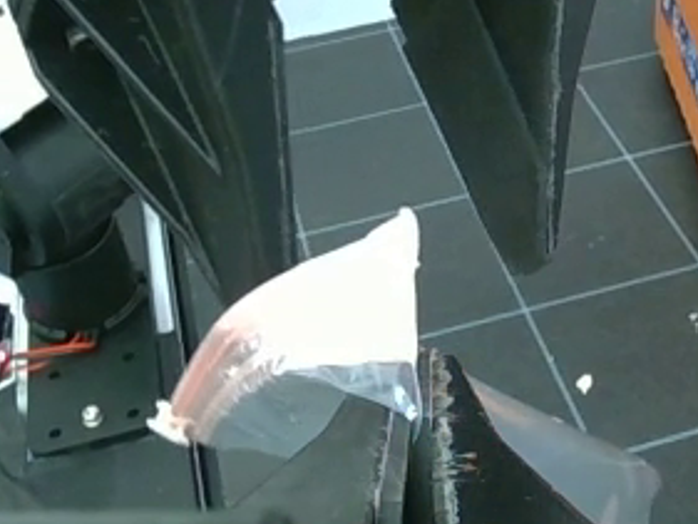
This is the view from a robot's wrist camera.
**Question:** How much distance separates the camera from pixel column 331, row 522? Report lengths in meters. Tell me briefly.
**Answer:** Pixel column 331, row 522 sits about 0.083 m away.

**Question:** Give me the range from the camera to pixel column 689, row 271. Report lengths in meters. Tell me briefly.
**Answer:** Around 0.546 m.

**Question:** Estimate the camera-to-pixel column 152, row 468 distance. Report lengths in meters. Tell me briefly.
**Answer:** It's 0.498 m away.

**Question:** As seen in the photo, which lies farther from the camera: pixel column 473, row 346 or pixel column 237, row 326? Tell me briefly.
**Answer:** Pixel column 473, row 346 is the more distant one.

